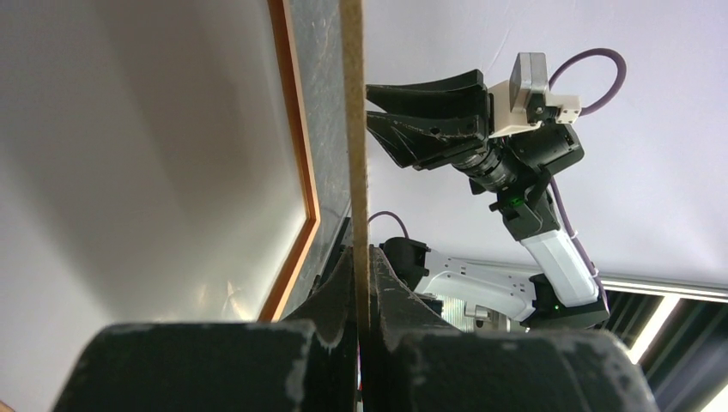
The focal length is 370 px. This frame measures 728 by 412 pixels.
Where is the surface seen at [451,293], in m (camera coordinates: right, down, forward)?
(0.130, 0.139, 0.599)

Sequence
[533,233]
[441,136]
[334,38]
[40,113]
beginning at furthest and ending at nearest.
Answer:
[334,38]
[533,233]
[441,136]
[40,113]

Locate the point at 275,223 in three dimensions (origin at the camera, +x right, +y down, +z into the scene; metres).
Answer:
(-0.099, 0.016, 0.387)

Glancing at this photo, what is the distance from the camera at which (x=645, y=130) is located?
72.2 cm

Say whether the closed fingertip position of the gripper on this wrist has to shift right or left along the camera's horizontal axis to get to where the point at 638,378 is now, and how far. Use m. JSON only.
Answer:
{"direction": "right", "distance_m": 0.025}

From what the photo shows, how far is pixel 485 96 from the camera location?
364 mm

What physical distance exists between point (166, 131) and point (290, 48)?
18.5 centimetres

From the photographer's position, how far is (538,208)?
0.455 metres

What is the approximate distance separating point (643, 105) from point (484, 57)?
1.033ft

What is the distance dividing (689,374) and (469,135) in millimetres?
3445

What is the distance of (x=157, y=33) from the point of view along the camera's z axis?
20.6 cm

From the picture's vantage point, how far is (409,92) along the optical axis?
1.251 ft

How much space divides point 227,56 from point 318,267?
1.128 ft

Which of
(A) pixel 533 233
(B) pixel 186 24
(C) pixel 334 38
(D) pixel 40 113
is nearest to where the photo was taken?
(D) pixel 40 113

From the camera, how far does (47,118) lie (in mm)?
152

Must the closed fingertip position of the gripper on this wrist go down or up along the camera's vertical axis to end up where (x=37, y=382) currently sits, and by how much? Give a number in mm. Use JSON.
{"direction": "down", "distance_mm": 56}

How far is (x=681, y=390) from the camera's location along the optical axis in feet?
8.903

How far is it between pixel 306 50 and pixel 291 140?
0.116m

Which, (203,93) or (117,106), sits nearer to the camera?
(117,106)

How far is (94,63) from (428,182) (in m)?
0.757

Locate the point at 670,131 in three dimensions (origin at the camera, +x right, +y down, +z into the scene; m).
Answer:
(0.584, -0.148, 0.715)

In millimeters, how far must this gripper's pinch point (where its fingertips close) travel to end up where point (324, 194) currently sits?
415

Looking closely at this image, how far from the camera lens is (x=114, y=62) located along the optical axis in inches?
7.09

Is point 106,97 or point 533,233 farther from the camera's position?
point 533,233

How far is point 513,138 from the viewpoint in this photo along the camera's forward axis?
411 mm

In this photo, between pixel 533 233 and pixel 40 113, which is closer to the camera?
pixel 40 113

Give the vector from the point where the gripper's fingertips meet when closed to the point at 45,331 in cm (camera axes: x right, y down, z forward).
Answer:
(-13.7, 3.5, 0.8)
